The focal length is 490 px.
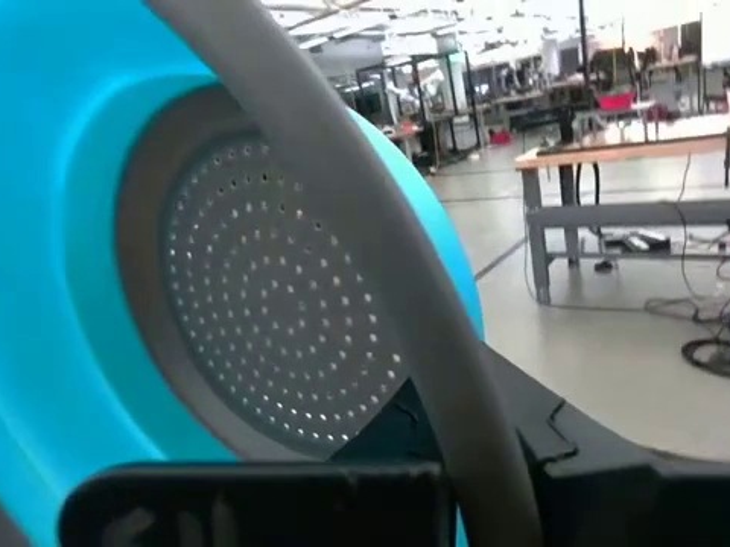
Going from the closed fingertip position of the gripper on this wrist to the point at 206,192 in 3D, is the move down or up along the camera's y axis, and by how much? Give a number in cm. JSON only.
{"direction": "up", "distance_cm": 4.6}

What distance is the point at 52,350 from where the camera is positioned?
175mm

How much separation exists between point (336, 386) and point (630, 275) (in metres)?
3.100

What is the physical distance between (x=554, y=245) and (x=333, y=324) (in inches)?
123.82

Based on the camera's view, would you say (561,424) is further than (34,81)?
No

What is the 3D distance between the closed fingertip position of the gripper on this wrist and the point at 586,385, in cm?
212.7

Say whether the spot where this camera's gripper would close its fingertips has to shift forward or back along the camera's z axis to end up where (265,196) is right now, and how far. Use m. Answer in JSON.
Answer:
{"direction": "forward", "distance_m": 0.051}

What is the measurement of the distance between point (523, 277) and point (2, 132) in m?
3.205

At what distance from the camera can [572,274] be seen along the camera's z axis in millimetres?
3028

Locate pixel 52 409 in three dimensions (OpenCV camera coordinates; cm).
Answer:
(-10.4, 4.5, 17.2)

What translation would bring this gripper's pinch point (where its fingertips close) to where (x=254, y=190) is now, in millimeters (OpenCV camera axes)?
(-55, -46, 52)

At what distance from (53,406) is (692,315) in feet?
8.868

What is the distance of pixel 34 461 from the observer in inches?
6.53

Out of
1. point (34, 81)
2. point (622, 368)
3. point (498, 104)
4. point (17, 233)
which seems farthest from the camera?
point (498, 104)

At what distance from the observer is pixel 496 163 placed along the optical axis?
16.942 feet

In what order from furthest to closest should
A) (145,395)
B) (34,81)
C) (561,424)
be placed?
(145,395), (34,81), (561,424)

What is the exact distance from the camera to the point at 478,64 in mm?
4883

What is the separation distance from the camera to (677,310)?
2327mm

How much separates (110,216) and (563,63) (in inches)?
197.89

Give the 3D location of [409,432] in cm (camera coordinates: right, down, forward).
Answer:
(0.6, 2.1, 6.5)

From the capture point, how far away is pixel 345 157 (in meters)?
0.058

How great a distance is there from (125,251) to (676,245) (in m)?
2.850

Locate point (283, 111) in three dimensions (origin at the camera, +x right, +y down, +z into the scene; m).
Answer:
(-0.009, -0.019, 0.059)

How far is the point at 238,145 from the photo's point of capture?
0.158 meters

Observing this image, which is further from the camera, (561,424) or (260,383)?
(260,383)

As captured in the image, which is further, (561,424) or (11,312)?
(11,312)

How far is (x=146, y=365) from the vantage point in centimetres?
18.9
